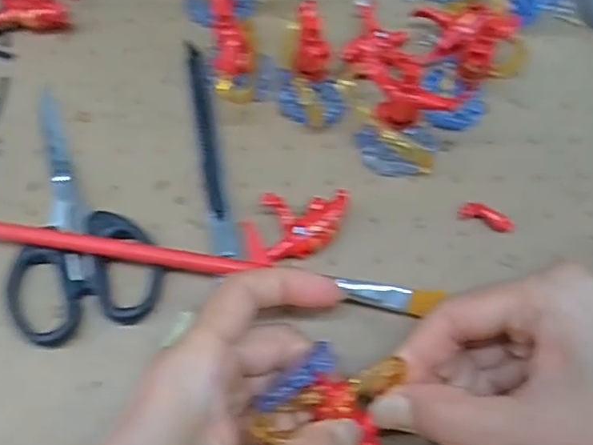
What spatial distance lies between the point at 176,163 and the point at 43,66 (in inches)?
3.55

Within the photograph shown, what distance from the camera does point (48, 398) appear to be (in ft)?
0.831

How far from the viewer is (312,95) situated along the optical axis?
0.298 metres

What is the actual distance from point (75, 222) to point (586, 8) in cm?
28.2

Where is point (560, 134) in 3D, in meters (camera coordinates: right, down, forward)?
(0.130, -0.043, 0.305)

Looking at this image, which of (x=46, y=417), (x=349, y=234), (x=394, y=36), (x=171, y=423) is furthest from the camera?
(x=394, y=36)

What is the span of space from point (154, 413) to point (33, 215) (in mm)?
135

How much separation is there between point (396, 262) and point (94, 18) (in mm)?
206

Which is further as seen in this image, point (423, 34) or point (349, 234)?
point (423, 34)

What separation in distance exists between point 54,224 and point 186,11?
134 millimetres

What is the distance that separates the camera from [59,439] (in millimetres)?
249

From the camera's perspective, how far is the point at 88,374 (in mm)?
257

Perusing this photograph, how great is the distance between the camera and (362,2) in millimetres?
332

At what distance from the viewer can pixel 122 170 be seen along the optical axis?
295 millimetres

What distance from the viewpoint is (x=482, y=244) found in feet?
0.905

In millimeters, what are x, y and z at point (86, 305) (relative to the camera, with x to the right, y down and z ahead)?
(-90, 36, 266)

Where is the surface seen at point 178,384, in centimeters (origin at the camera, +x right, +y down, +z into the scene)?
(-3.8, 5.2, 19.7)

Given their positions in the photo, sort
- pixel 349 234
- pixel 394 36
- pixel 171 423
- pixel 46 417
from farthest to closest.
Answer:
pixel 394 36, pixel 349 234, pixel 46 417, pixel 171 423

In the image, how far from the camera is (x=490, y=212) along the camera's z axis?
280 mm

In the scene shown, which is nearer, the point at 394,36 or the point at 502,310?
the point at 502,310

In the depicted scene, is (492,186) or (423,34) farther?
(423,34)

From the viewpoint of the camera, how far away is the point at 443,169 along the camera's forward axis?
0.295 meters

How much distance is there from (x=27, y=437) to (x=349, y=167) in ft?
0.594
